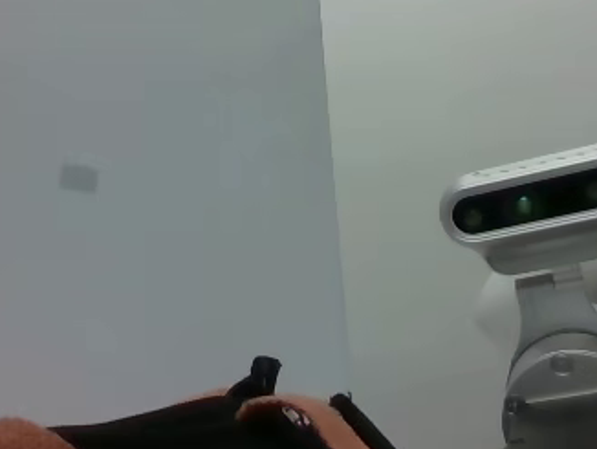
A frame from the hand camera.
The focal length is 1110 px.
Q: please estimate depth for the point at <511, 2>
Spell it out.
A: two hundred five centimetres
Q: Please tell me the depth of the point at <427, 398> as seen from the camera. Spell it out.
A: two hundred eleven centimetres
Q: Along the viewing direction, how far away is the point at <354, 233>? Spell it out.
A: two hundred ten centimetres
Q: Estimate how far from the lens the point at <486, 0> is. Spell it out.
A: two hundred five centimetres
Q: depth of the point at <138, 389>
Spell it out.
A: eighty-three centimetres
Q: Let me know the depth of the point at <477, 92>. Spell it out.
A: two hundred seven centimetres
Q: Report the depth value at the point at <528, 43>. Spell it out.
A: two hundred five centimetres
